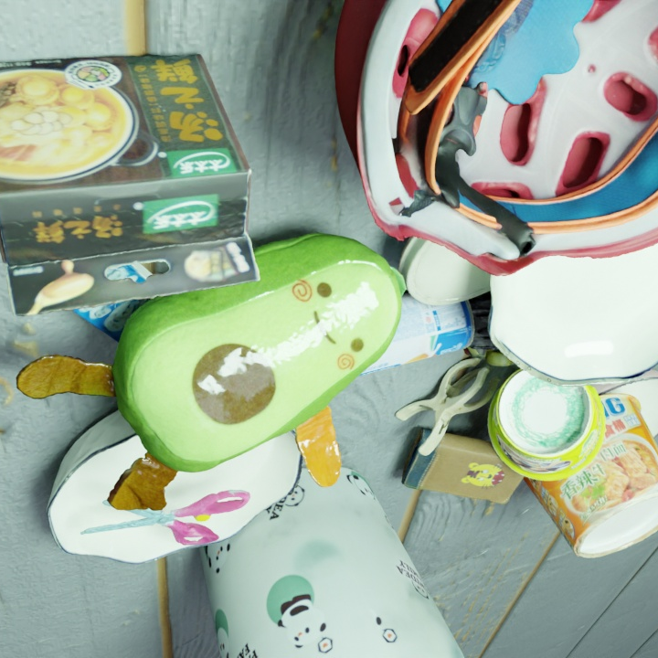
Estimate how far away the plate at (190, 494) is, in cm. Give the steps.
Edges: (61, 461), (292, 490)
Actual size parallel to the image plane ≈ 19.1 cm
Size in pixels = sqrt((292 - 61)^2 + (490 - 461)^2) = 233 px
Focal length ≈ 840 px
Depth = focal length * actual size / size in pixels = 840 * 19.1 / 233 = 68.9 cm
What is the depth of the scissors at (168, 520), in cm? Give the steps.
Edges: (81, 534), (250, 497)
Actual size parallel to the image plane ≈ 14.0 cm
Size in pixels = sqrt((250 - 81)^2 + (534 - 497)^2) = 173 px
Depth = focal length * actual size / size in pixels = 840 * 14.0 / 173 = 68.0 cm
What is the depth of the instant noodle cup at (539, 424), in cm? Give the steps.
Edges: (487, 424), (604, 424)
Actual size parallel to the image plane ≈ 10.5 cm
Size in pixels = 604 - 487 = 117 px
Depth = focal length * actual size / size in pixels = 840 * 10.5 / 117 = 75.4 cm
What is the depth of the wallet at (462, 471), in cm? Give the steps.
Edges: (409, 458), (522, 478)
Actual size parallel to the image plane ≈ 11.5 cm
Size in pixels = sqrt((522 - 409)^2 + (478 - 458)^2) = 115 px
Depth = focal length * actual size / size in pixels = 840 * 11.5 / 115 = 84.0 cm
